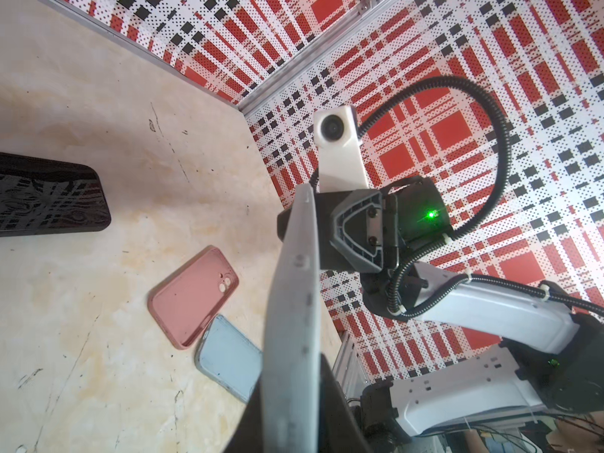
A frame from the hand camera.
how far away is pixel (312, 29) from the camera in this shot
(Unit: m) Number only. 0.67
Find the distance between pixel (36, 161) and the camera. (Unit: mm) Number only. 240
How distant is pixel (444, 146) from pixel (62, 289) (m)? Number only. 0.76
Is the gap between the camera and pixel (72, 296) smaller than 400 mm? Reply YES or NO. YES
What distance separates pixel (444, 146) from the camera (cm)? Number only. 66
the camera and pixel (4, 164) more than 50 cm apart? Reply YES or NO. NO
